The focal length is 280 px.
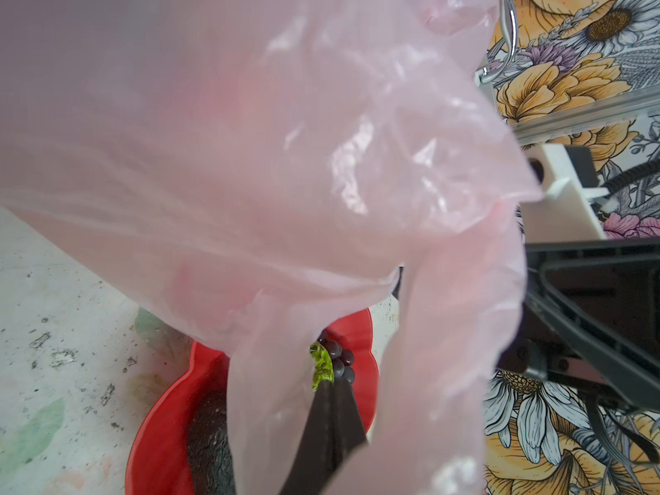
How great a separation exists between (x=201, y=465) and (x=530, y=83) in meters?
0.772

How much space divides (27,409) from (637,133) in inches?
37.33

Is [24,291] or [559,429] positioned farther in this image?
[559,429]

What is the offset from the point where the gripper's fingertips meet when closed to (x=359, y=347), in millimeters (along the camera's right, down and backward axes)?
(34, 63, -238)

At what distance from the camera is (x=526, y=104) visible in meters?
0.613

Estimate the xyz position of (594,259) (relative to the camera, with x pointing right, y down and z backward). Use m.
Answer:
(0.105, 0.004, -0.109)

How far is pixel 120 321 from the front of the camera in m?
0.203

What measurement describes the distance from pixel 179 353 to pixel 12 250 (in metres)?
0.120

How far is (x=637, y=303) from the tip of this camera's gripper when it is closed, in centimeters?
12.9

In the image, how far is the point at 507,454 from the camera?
607 mm

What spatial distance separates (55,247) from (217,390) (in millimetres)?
151

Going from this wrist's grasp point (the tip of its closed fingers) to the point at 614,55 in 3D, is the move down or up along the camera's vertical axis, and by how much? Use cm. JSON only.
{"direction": "up", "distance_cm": 36.9}

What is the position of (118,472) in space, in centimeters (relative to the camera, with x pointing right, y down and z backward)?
(-14.7, 14.6, -20.0)

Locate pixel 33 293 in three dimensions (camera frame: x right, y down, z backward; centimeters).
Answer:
(-17.9, 2.6, -17.2)

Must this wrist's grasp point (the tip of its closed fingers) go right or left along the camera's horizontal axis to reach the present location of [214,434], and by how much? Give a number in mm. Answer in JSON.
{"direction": "left", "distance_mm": 84}

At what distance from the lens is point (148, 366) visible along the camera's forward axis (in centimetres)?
21.4

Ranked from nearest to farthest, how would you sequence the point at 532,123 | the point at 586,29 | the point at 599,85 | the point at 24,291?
1. the point at 24,291
2. the point at 586,29
3. the point at 599,85
4. the point at 532,123

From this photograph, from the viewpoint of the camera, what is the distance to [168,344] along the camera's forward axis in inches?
8.82

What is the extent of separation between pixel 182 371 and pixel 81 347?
70mm

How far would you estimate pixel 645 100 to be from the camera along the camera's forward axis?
53.8 centimetres

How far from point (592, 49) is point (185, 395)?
2.498ft

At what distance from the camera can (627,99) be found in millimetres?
551

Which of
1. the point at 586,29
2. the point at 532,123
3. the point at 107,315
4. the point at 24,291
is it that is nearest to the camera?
the point at 24,291

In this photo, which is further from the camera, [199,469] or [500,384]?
[500,384]

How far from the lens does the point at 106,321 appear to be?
197 mm

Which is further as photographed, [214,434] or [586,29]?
[586,29]

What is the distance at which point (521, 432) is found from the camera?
59.7 cm
